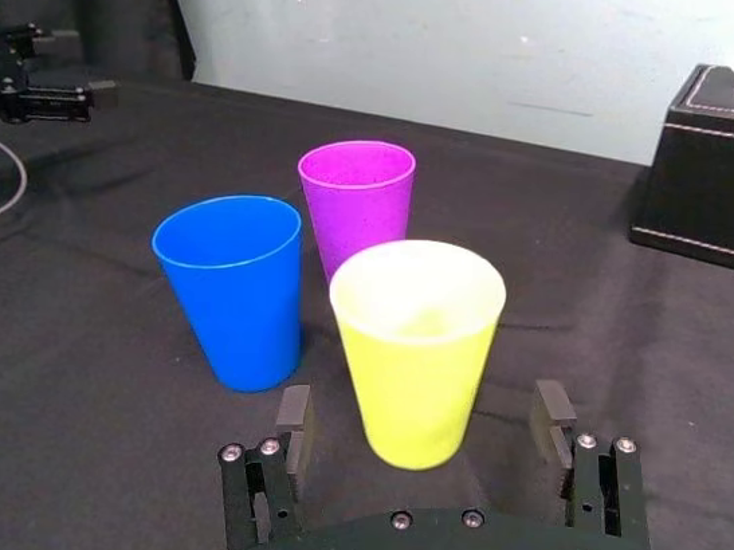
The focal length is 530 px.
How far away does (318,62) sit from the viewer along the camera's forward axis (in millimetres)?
944

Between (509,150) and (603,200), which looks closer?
(603,200)

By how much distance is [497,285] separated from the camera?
0.192 m

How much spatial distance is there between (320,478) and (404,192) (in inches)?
5.77

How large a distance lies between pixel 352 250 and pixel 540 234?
6.42 inches

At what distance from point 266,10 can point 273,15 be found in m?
0.018

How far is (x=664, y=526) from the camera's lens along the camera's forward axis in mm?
196

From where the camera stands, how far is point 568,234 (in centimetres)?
37.8

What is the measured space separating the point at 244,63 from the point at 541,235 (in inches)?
33.53

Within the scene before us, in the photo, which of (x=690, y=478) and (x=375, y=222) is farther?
(x=375, y=222)

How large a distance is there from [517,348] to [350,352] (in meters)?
0.126

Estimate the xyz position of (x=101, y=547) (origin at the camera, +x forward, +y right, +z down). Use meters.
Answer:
(0.201, -0.101, 0.104)

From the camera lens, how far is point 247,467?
154mm

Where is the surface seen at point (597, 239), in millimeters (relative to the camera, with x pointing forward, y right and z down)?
(370, 165, -25)

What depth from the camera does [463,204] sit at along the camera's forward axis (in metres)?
0.419

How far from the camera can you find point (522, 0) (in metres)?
0.702

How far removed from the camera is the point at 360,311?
0.687 ft

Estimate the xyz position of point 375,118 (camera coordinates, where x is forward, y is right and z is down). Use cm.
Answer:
(59.1, 1.0, -17.3)

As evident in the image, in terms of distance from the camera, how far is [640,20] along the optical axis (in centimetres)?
63.4

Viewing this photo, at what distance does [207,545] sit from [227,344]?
0.267 feet

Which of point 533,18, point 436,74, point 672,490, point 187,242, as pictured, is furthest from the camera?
point 436,74

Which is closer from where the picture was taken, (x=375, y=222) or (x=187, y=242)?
(x=187, y=242)

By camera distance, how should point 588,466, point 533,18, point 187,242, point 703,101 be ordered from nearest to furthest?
point 588,466
point 187,242
point 703,101
point 533,18
